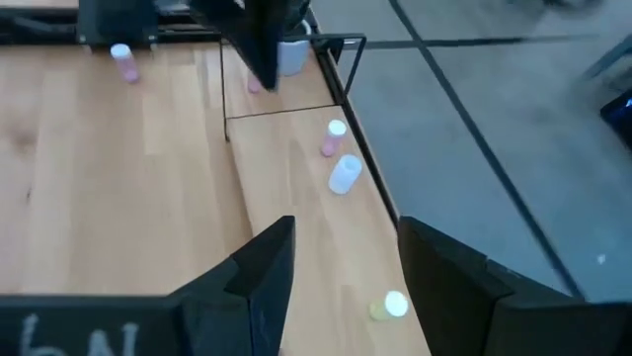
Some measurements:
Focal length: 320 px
**Question:** How far away from the fingertips is the white cap at 396,302?
(A) 28 cm
(B) 16 cm
**Answer:** (A) 28 cm

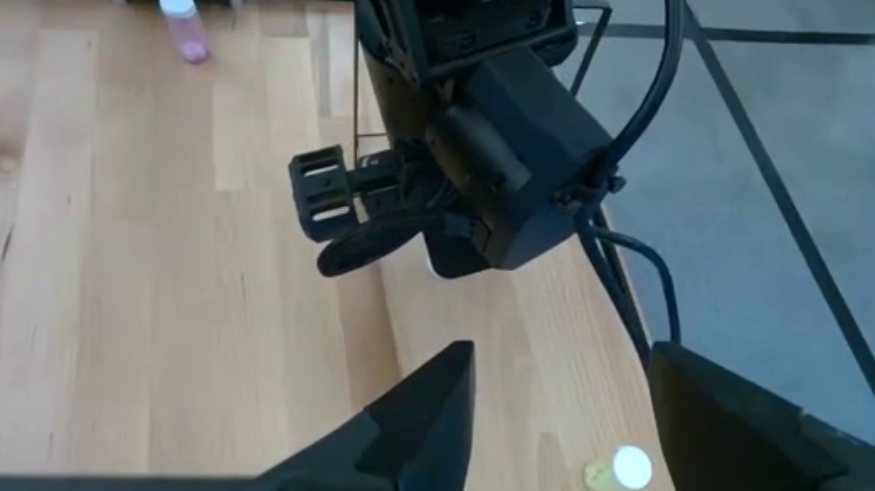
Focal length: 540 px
**Question:** How far away from the fingertips is the white cap at 633,469?
(A) 4 cm
(B) 27 cm
(C) 15 cm
(D) 8 cm
**Answer:** (B) 27 cm

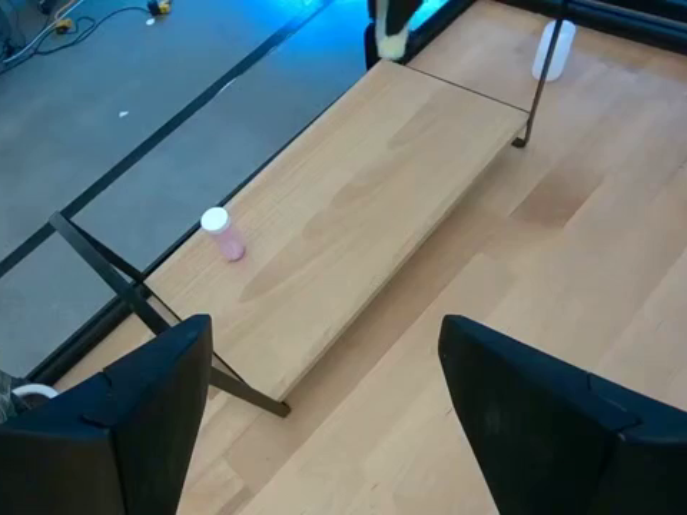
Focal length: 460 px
**Question:** How far away from the fingertips is the pink bottle at 218,228?
(A) 33 cm
(B) 130 cm
(C) 255 cm
(D) 66 cm
**Answer:** (A) 33 cm

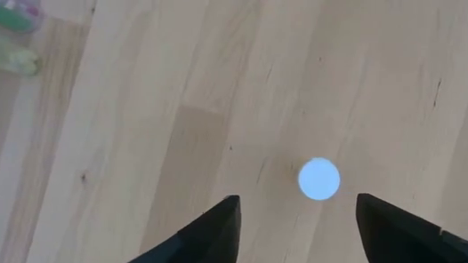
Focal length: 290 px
**Question:** How far away from the fingertips is the bottle at 14,13?
(A) 28 cm
(B) 9 cm
(C) 5 cm
(D) 16 cm
**Answer:** (A) 28 cm

